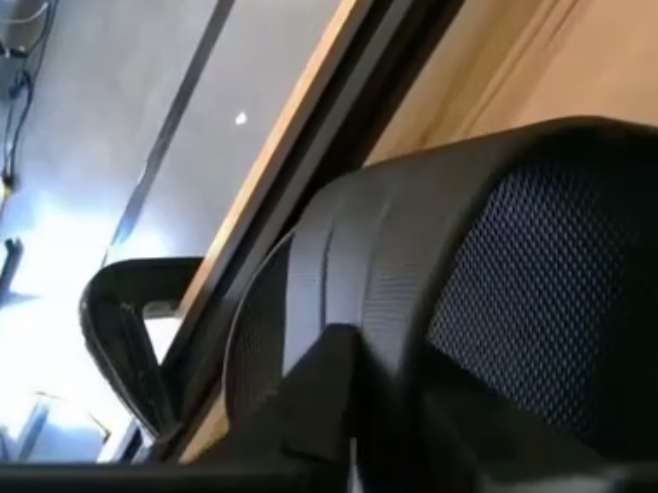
Please report the distance between the lens and the surface at column 508, row 73. (in centimetres)
15.5
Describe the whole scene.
The view is tilted, with a large black object with mesh panels filling much of the lower right. Behind it are light wood surfaces and a dark strip running diagonally. On the left is a grey surface with bright glare, some cables and a black loop-shaped part.
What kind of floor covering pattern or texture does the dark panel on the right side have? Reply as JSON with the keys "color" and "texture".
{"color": "black", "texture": "mesh"}
how far away is the point at column 634, row 286 from the camera in this shot
(in centimetres)
11.8
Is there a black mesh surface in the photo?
Yes, there is.
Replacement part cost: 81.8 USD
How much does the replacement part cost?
The replacement part costs 81.8 USD.
Which is farther from the spot the photo was taken from, the surface at column 115, row 0 or the surface at column 333, row 151?
surface at column 115, row 0
